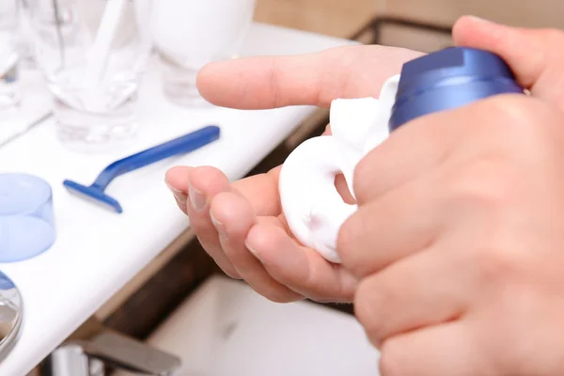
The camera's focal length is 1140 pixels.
* **dist the blue plastic lid @ column 449, row 82 to the blue razor @ column 140, row 163:** 24.8 cm
* **dist the razor head @ column 93, row 195 to the spot at column 511, row 138:** 27.6 cm
* **dist the spot at column 126, row 309 to the spot at column 81, row 211:** 25.9 cm
* **depth reading for the razor head:** 63.3 cm
